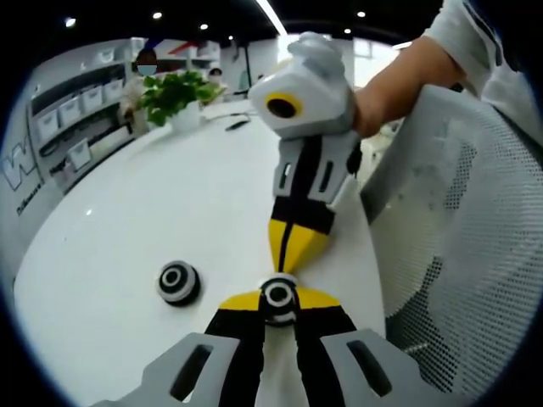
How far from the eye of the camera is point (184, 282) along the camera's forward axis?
0.131 metres

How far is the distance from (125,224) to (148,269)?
130 mm

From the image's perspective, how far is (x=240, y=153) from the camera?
38.1cm

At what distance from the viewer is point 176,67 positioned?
214.2 centimetres

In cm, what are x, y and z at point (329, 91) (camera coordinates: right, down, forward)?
(3.7, -8.0, 10.1)

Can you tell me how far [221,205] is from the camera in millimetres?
239

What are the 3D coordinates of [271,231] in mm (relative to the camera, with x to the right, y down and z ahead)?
(-3, 20, 160)

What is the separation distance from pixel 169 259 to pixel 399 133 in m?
0.324

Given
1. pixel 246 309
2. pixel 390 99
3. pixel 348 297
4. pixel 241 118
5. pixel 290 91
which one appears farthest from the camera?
pixel 241 118

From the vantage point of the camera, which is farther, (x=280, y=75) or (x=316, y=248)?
(x=316, y=248)

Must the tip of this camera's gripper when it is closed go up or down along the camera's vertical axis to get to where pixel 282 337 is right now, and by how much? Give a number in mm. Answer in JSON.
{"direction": "down", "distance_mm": 39}

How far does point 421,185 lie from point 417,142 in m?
0.052

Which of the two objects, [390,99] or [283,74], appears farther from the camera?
[390,99]

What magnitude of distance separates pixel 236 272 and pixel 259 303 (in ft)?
0.244

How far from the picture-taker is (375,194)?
22.9 centimetres

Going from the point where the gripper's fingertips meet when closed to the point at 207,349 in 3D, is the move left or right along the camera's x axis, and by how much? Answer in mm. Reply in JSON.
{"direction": "left", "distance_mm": 30}

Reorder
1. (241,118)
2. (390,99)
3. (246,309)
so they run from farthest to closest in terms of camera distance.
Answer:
1. (241,118)
2. (390,99)
3. (246,309)

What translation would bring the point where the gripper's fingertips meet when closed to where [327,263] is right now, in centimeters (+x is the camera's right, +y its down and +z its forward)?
(4.5, -0.7, 4.5)

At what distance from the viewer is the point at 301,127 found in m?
0.139

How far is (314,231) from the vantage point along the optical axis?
0.427 ft

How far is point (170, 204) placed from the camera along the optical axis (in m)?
0.253

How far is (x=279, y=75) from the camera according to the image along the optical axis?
100 millimetres

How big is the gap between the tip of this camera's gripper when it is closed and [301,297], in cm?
2.2

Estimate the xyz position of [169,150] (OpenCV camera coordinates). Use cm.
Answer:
(-34.6, -18.9, 49.4)

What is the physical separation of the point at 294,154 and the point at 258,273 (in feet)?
0.377

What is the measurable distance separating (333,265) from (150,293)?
0.609ft
